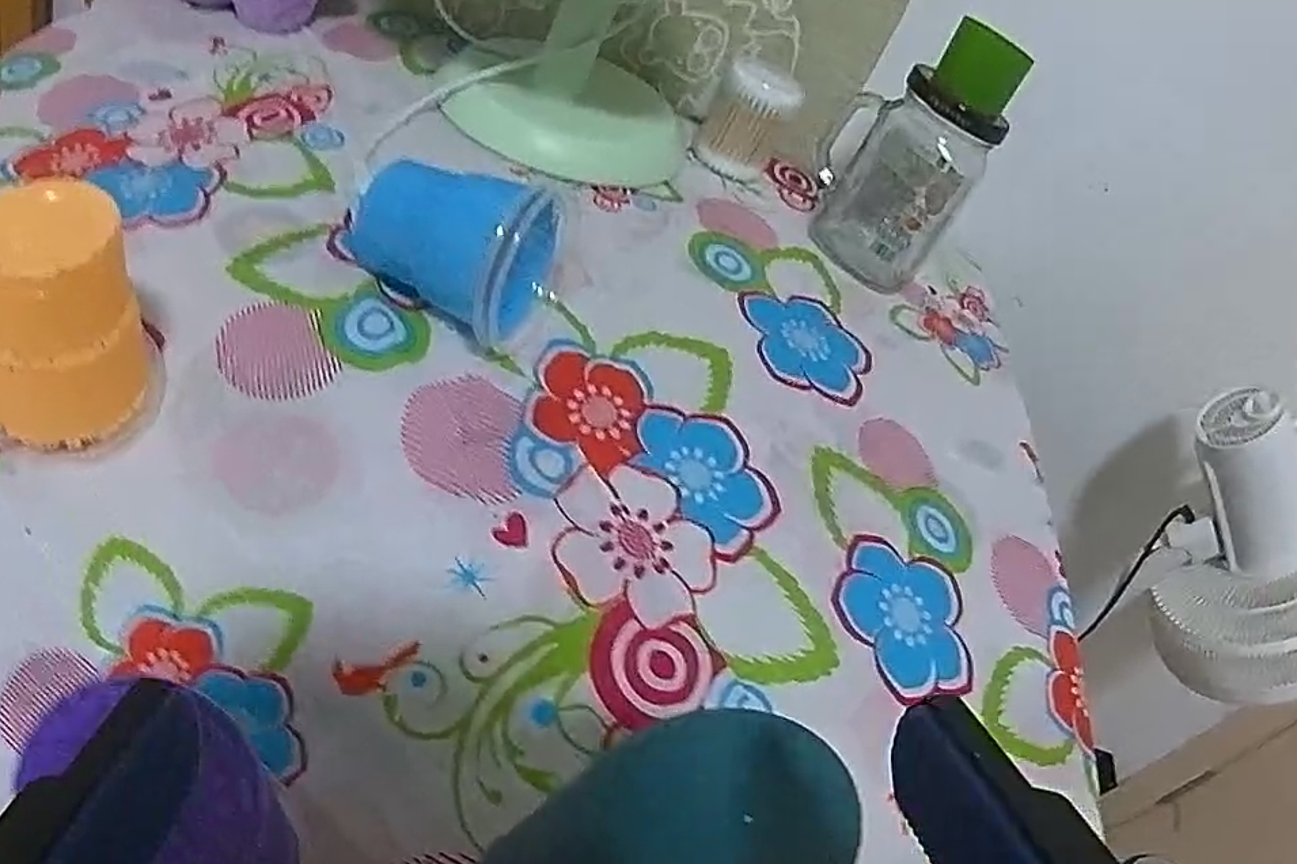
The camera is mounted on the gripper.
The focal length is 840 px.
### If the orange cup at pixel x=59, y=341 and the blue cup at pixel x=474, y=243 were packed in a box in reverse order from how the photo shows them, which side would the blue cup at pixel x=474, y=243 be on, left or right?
left

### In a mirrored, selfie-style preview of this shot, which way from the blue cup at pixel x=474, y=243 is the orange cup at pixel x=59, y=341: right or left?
right

